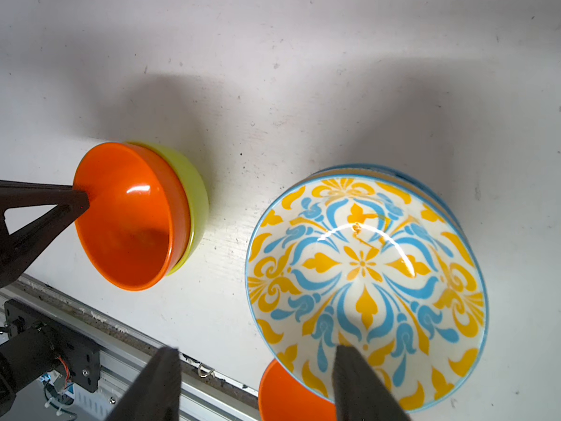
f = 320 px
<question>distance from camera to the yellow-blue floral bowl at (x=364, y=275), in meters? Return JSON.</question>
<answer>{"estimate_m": 0.212}</answer>
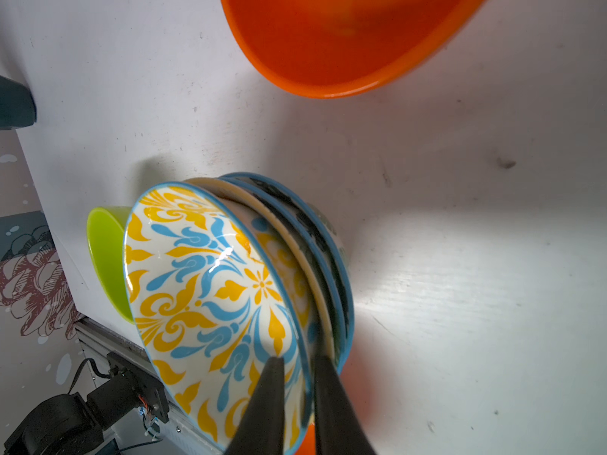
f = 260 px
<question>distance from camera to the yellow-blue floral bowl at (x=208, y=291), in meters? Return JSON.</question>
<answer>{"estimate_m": 0.163}</answer>
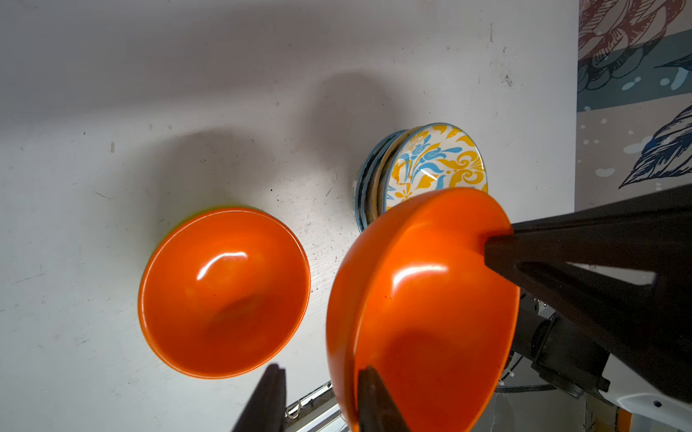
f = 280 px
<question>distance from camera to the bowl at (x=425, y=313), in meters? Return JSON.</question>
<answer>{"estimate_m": 0.152}</answer>
